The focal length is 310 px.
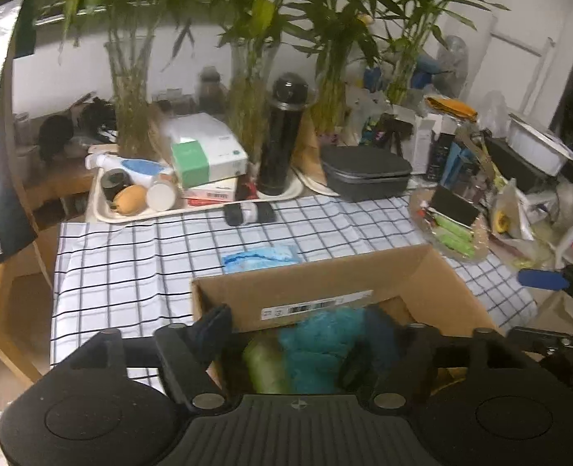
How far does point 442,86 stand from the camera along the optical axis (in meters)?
1.191

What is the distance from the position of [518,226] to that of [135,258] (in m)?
0.804

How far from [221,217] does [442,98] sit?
0.836m

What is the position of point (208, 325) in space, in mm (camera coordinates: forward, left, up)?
(112, 30, -35)

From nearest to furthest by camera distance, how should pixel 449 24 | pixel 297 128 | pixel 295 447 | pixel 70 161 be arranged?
pixel 295 447
pixel 297 128
pixel 70 161
pixel 449 24

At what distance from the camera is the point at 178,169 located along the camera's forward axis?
1.702 ft

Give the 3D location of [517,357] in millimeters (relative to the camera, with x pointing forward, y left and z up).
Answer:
(65, -68, -37)

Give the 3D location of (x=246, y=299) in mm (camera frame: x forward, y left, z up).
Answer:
(265, 36, -59)

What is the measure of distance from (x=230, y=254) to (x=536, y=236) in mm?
863

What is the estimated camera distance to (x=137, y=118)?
1.825ft

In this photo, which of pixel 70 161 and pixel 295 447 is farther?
pixel 70 161

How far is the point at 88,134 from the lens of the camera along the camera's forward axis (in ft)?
2.308

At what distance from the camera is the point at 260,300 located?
27.3 centimetres

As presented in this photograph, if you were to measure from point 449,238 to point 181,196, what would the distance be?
552 millimetres

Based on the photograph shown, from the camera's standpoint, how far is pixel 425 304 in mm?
324

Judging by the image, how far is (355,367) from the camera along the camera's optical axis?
0.252 m

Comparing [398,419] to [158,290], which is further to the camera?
[158,290]

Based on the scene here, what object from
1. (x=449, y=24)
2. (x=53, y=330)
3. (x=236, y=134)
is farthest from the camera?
(x=449, y=24)

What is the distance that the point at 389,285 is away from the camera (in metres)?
0.332

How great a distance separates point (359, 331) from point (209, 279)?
0.147 meters

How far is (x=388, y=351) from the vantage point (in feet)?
0.333

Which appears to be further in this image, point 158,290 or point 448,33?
point 448,33

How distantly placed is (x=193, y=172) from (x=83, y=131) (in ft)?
1.627
